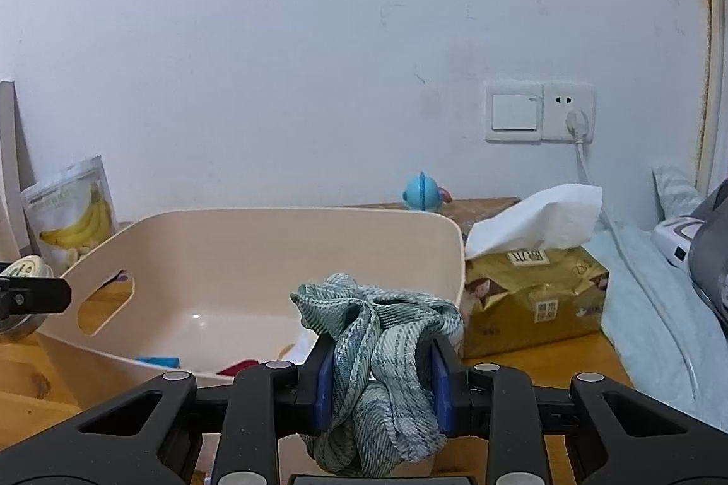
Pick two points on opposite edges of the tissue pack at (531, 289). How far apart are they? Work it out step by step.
Physical size ≈ 8.3 cm
Edge pixels: (526, 249), (539, 344)
Size in the image = √((539 − 526)² + (344 − 249)²) = 96 px
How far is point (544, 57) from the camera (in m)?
0.620
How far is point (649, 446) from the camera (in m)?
0.061
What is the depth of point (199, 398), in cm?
8.7
